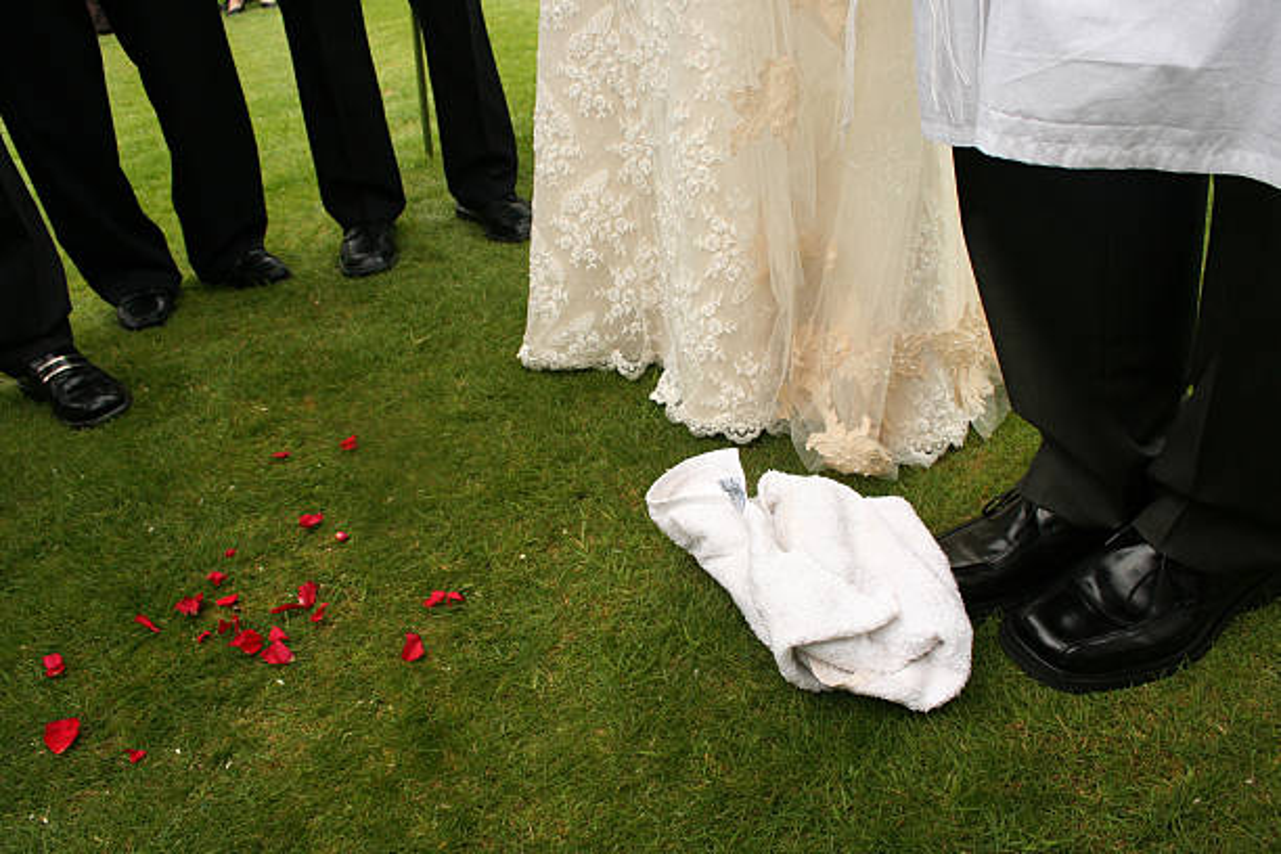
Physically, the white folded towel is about 39 centimeters in length.
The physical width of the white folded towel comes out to 20 centimeters.
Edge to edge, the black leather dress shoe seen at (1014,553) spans 11 centimeters.
